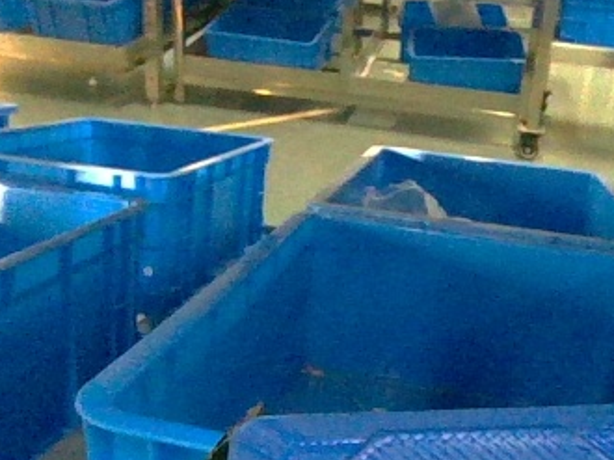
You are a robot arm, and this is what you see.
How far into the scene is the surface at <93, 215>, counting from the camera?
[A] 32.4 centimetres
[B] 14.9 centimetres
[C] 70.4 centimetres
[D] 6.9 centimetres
[C]

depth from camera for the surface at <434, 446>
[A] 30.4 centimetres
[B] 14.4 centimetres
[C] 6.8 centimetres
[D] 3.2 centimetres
[C]

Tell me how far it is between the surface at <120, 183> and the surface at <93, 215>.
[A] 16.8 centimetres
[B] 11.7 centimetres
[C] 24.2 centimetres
[B]

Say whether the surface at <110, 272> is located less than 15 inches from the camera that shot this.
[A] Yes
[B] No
[B]

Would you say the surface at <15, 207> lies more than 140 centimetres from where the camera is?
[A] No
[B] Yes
[A]

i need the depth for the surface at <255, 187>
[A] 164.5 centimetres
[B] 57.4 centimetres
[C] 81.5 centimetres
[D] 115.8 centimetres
[D]

